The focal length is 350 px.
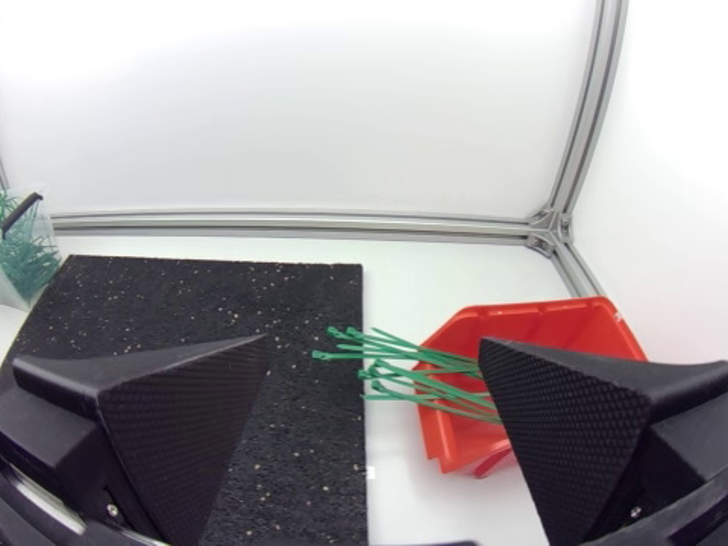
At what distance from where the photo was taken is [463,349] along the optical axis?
0.353 metres

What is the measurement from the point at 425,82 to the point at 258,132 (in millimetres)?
279

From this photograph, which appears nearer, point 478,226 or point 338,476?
point 338,476

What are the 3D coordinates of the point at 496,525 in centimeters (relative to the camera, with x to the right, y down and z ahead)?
(13.0, 26.0, 26.2)

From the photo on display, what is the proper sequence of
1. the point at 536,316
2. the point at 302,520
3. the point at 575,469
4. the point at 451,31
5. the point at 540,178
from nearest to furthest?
the point at 575,469 → the point at 302,520 → the point at 536,316 → the point at 451,31 → the point at 540,178

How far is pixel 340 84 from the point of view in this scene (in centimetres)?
46.5

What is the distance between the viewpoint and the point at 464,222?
59.9cm

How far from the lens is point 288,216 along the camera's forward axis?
1.926 ft

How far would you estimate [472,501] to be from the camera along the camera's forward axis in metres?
0.286

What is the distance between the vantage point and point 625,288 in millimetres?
411

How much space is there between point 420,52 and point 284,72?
20.7 centimetres

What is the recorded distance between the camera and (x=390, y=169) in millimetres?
563

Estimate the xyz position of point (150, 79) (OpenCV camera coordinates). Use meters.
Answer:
(-0.364, -0.318, 0.431)

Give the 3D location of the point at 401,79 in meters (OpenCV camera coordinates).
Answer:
(0.054, -0.291, 0.459)

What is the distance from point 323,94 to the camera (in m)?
0.476

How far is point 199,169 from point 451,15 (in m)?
0.491

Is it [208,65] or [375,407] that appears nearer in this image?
[375,407]

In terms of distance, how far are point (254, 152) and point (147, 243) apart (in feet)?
0.909

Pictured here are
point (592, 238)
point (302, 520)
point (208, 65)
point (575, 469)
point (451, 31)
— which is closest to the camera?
point (575, 469)

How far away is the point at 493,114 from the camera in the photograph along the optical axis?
1.609ft

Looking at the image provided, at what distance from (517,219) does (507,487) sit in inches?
19.23

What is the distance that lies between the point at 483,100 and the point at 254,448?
1.873ft

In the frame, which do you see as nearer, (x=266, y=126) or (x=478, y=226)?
(x=266, y=126)
